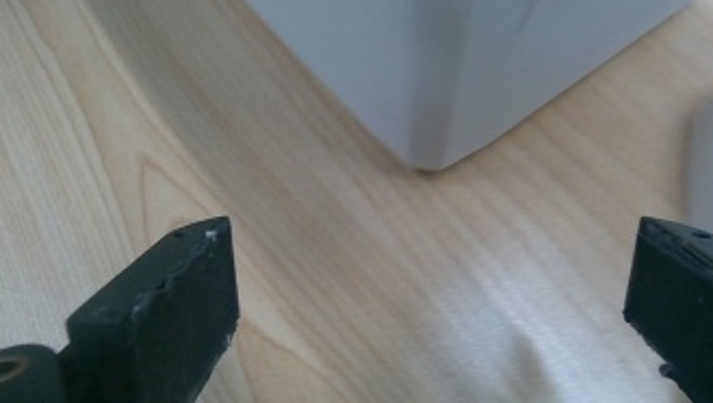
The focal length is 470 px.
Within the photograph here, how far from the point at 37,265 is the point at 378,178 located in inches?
4.51

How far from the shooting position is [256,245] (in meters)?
0.155

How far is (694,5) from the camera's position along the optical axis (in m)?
0.186

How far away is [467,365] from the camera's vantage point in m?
0.132

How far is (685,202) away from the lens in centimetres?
14.7

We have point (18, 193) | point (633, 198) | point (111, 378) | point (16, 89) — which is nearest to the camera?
point (111, 378)

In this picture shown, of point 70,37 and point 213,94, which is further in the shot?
point 70,37

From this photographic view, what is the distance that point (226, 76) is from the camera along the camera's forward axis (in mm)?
189

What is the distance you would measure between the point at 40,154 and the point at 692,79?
0.244 metres

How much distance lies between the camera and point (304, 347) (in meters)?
0.139

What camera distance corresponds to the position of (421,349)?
0.135 m

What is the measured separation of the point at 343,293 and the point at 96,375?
87mm

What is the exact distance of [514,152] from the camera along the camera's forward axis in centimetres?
16.2

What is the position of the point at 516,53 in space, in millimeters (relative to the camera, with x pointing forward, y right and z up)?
(121, 42, 39)

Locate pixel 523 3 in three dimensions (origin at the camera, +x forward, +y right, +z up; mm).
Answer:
(106, 38, 45)

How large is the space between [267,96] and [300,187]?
0.140 feet

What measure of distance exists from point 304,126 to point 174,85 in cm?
5.6

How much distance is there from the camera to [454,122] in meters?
0.130

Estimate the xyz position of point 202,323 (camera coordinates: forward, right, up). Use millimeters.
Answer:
(82, -26, -21)

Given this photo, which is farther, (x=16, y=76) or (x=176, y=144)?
(x=16, y=76)

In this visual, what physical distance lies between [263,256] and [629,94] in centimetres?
14.4

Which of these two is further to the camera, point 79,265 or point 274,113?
point 274,113

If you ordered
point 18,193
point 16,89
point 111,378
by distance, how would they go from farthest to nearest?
point 16,89
point 18,193
point 111,378
